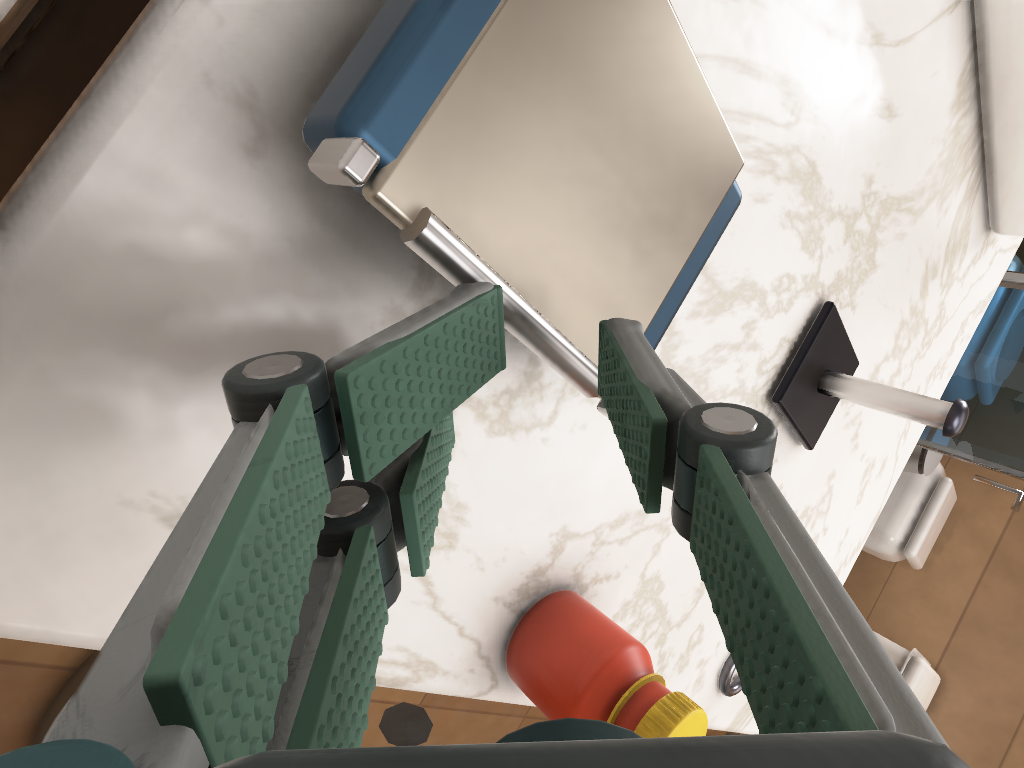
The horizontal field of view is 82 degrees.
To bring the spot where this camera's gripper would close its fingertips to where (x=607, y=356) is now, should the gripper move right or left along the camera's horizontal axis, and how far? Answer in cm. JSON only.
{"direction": "right", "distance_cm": 2.5}

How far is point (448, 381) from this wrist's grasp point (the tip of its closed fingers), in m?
0.03

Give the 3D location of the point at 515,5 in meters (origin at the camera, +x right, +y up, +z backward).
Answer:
(0.001, 0.106, -0.165)

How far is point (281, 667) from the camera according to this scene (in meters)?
0.08

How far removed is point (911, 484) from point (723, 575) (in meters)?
3.09

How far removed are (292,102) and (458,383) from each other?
0.352 ft

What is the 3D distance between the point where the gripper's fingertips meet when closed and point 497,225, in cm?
5.2

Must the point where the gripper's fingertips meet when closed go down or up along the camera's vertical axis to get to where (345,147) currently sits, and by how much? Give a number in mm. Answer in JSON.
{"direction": "up", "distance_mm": 57}

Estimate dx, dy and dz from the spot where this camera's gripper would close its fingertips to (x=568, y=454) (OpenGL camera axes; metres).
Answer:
(0.027, -0.036, -0.143)

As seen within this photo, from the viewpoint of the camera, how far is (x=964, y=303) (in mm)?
688

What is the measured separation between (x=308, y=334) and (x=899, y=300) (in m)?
0.56

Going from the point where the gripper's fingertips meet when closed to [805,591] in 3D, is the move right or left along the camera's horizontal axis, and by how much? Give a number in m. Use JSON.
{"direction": "right", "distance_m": 0.038}

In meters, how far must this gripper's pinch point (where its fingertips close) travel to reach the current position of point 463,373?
0.03

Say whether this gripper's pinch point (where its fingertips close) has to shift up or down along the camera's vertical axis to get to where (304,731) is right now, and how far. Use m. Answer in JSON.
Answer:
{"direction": "down", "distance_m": 0.048}

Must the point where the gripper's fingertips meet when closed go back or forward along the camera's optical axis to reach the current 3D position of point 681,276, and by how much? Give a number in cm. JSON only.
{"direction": "forward", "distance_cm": 7.3}

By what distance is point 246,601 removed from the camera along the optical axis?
7.1 centimetres

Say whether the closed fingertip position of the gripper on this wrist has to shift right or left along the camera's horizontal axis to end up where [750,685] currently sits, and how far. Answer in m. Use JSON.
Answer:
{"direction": "right", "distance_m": 0.034}

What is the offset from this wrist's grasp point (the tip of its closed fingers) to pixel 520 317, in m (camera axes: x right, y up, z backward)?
(-0.001, 0.023, -0.014)

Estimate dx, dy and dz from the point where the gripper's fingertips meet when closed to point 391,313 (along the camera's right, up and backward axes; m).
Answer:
(-0.050, 0.029, -0.052)

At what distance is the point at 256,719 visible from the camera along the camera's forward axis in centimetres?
7.2
